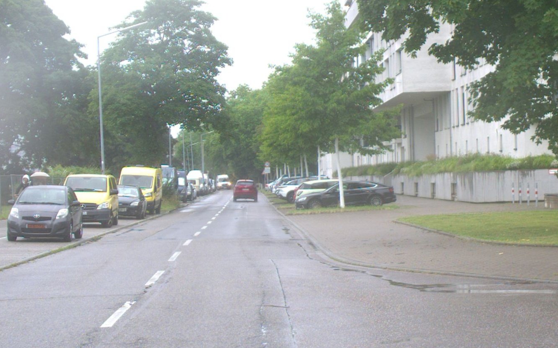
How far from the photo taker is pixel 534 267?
22.9 metres

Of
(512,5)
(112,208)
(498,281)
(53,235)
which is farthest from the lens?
(112,208)

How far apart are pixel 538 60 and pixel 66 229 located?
14.7m

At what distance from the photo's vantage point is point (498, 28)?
102 ft

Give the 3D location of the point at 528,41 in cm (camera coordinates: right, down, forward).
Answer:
(514, -273, 2980)

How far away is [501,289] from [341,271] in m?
5.09

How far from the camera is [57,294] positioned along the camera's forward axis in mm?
19788

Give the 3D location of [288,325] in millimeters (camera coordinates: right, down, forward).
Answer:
(103, 1574, 15049)

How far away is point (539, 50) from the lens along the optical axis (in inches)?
1141

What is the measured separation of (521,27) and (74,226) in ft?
44.6

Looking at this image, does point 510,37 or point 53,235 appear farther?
point 53,235

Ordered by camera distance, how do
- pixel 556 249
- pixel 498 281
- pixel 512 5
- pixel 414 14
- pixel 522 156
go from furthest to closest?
pixel 522 156 > pixel 512 5 > pixel 414 14 > pixel 556 249 > pixel 498 281

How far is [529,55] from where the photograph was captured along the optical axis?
2901 centimetres

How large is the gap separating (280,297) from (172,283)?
3212 millimetres

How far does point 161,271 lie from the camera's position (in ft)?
80.1

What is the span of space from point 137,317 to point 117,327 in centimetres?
101

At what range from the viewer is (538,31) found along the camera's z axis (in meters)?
29.2

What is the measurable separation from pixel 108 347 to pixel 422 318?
407 centimetres

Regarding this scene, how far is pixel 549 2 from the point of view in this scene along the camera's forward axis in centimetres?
2827

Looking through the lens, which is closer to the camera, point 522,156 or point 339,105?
point 339,105

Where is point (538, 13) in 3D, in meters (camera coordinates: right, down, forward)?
(5.47, -3.38, 30.54)

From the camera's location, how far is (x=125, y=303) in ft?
59.3

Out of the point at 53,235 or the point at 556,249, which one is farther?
the point at 53,235
